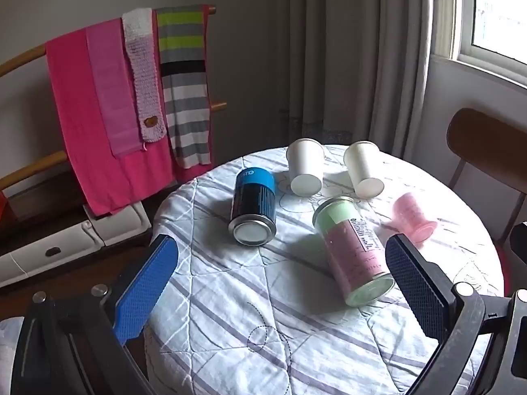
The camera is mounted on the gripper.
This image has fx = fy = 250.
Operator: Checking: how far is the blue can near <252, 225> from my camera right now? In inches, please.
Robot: Roughly 12.0 in.
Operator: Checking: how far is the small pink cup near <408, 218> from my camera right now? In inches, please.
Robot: Roughly 12.0 in.
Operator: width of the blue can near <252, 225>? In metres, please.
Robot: The blue can near <252, 225>: about 0.058 m.
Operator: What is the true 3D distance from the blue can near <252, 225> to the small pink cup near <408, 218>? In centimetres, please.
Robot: Straight line: 20.9 cm.
